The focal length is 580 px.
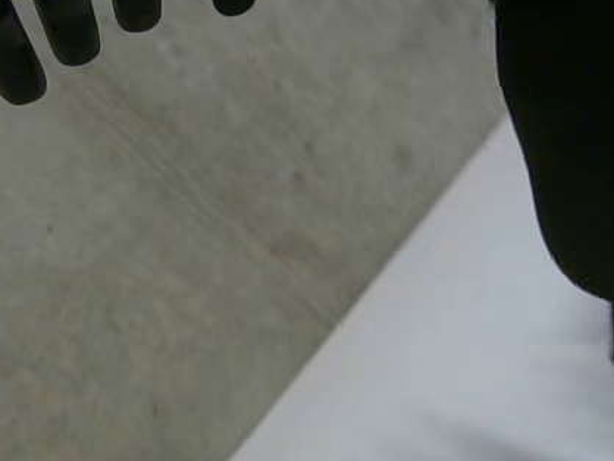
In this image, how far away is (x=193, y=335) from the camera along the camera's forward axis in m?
0.64

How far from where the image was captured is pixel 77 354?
1.959ft

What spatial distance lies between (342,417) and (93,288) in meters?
0.30

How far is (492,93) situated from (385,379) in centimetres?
45.4

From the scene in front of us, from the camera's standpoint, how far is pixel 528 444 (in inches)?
12.52

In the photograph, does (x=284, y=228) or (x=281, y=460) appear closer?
(x=281, y=460)

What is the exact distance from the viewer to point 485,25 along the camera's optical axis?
785 mm

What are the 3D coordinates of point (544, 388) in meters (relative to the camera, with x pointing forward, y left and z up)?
(0.340, -0.134, -0.090)

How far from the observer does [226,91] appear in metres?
0.67

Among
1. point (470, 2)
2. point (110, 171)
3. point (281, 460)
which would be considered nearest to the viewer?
point (281, 460)

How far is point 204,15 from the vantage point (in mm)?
669

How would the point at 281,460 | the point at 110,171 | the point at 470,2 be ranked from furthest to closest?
the point at 470,2 > the point at 110,171 > the point at 281,460

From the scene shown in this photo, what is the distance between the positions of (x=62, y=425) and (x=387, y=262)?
0.41 meters

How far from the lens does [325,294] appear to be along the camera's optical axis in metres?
0.69

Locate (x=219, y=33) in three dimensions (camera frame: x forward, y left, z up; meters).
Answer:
(0.673, 0.104, 0.233)

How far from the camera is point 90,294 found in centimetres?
60.6

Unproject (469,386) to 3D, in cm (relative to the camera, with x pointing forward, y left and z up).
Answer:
(39.5, -10.7, -10.4)

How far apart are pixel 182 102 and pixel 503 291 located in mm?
403

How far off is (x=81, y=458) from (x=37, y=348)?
0.417 ft

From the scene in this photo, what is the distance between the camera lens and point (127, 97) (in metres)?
0.63

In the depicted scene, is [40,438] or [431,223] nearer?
[40,438]

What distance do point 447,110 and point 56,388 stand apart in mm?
574

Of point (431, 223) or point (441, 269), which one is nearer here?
point (441, 269)
